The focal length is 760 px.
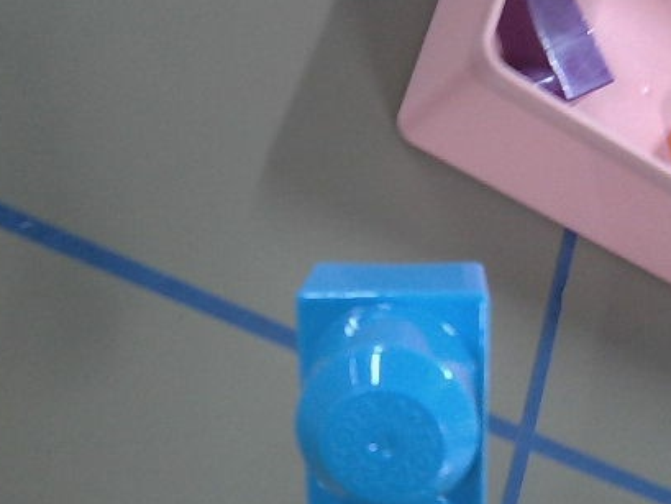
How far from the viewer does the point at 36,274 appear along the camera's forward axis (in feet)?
1.085

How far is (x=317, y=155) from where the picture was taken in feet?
1.288

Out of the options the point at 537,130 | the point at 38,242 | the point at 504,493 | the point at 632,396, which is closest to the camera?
the point at 38,242

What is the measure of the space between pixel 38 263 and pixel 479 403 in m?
0.258

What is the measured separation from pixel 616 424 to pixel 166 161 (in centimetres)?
28.9

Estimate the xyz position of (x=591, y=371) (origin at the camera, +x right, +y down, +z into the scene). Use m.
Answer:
(0.147, 0.069, 0.436)

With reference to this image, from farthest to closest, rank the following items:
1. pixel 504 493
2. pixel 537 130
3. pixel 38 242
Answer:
pixel 504 493 > pixel 537 130 > pixel 38 242

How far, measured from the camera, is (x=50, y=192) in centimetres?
33.9

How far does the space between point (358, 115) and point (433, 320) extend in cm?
29.1

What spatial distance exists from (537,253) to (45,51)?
0.277 meters

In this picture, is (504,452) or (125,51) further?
(504,452)

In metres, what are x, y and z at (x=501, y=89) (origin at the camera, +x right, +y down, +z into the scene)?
(0.074, -0.073, 0.342)

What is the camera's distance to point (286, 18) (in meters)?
0.400

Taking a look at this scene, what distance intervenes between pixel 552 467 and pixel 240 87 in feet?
0.856

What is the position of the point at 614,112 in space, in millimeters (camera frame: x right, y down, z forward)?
(174, -87, 476)

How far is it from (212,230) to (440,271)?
0.240 m

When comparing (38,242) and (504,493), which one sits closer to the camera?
(38,242)

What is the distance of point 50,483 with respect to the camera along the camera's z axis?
31.8 centimetres

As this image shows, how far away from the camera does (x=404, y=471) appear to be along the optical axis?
114 millimetres

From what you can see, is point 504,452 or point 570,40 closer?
point 504,452

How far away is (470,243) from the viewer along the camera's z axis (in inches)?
16.50

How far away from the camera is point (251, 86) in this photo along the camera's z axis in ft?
1.265

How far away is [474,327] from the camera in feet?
0.422
